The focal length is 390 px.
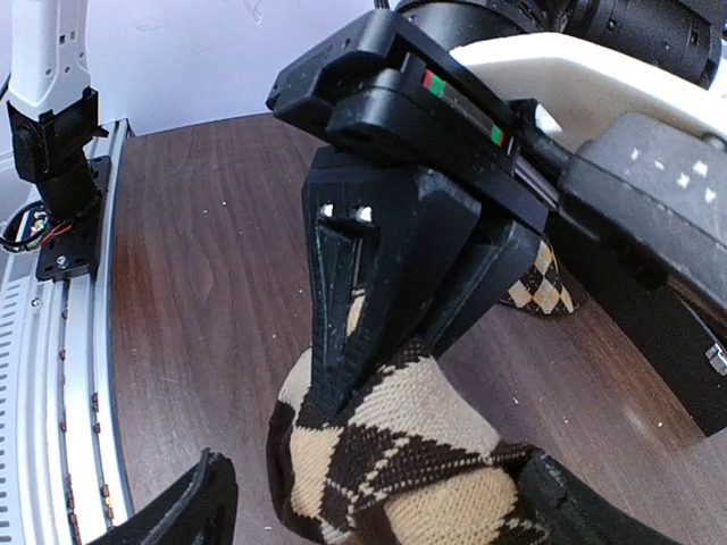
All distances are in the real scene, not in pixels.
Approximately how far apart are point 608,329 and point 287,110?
370mm

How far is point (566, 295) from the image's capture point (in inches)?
13.39

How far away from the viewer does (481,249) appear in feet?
0.333

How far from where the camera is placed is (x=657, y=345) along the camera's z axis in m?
0.299

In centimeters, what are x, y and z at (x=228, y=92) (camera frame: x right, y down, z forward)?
(-21.6, -27.2, 52.5)

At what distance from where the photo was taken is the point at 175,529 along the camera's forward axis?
0.061 metres

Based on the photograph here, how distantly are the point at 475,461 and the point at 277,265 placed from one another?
28.1 cm

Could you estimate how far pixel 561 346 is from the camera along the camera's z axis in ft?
1.030

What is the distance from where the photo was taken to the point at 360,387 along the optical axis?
4.10 inches

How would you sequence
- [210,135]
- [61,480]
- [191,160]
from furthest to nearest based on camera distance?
[210,135] > [191,160] > [61,480]

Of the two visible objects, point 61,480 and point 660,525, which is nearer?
point 61,480

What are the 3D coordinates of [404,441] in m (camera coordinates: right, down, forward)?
(0.008, 0.039, 0.081)

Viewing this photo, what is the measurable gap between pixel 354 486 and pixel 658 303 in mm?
344

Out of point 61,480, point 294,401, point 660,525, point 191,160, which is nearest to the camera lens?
point 294,401

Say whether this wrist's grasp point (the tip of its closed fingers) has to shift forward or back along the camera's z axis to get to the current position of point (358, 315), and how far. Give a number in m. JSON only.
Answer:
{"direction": "forward", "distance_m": 0.019}

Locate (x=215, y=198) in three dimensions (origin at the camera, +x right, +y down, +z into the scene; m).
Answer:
(-0.163, -0.076, 0.383)

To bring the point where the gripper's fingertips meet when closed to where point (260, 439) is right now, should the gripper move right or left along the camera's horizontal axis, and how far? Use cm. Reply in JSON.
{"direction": "left", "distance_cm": 7.3}

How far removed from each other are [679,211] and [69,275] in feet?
1.318

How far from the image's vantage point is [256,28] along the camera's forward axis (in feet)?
1.541

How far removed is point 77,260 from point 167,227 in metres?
0.098

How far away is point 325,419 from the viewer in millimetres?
110

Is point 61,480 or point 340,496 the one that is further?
point 61,480

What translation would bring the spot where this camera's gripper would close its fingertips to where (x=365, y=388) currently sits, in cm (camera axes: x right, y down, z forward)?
(-0.3, -2.2, 0.8)

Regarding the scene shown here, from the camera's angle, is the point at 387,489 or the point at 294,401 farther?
the point at 294,401

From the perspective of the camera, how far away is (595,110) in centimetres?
6.7

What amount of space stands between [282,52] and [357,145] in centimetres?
53.8

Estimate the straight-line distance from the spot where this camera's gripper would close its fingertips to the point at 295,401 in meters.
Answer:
0.049
